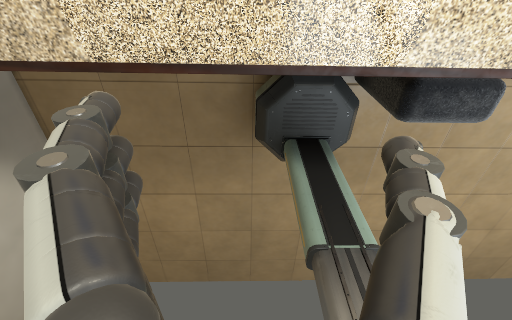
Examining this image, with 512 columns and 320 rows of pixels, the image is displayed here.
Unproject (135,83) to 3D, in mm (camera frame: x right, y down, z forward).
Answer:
(-667, -424, 1403)

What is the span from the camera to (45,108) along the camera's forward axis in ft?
4.836

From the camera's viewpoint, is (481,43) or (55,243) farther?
(481,43)

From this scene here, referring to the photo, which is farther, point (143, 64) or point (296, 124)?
point (296, 124)

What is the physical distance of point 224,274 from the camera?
251.1cm

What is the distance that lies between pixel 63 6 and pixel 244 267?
2.424 metres

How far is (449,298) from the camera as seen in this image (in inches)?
2.43

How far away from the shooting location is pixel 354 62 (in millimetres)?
462

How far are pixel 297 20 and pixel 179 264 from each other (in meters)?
2.454

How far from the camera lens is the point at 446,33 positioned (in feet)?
1.434

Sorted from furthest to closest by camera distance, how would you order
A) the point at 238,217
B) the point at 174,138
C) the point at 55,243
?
the point at 238,217 → the point at 174,138 → the point at 55,243

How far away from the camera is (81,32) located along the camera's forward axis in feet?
1.389

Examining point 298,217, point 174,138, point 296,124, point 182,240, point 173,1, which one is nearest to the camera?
point 173,1

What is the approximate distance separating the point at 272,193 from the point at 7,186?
5.063ft

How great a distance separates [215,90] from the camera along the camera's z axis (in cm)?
143.6

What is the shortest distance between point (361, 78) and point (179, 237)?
1.833 metres

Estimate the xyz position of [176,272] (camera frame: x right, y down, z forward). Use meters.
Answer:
(-0.776, 1.098, 2.471)

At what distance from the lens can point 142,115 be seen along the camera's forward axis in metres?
1.513

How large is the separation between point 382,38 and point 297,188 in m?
0.666

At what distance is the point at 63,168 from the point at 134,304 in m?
0.045

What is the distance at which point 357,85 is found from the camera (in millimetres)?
1438

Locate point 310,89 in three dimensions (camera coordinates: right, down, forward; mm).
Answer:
(255, -329, 1183)

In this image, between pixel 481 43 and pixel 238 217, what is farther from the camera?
pixel 238 217
